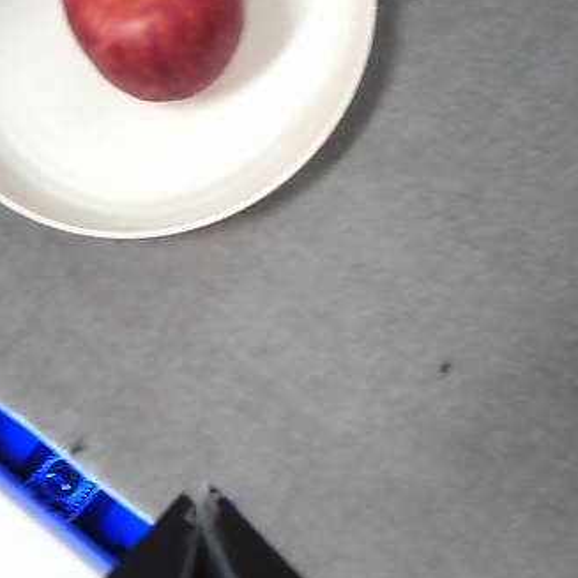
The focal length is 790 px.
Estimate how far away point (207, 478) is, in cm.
34.6
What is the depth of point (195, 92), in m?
0.339
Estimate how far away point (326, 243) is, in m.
0.349
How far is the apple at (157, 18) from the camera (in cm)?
30.7
